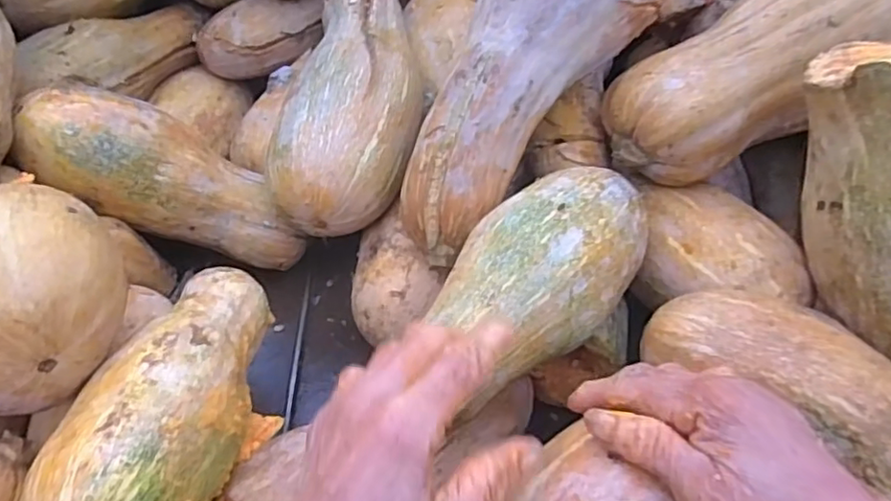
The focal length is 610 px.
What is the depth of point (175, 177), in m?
0.582
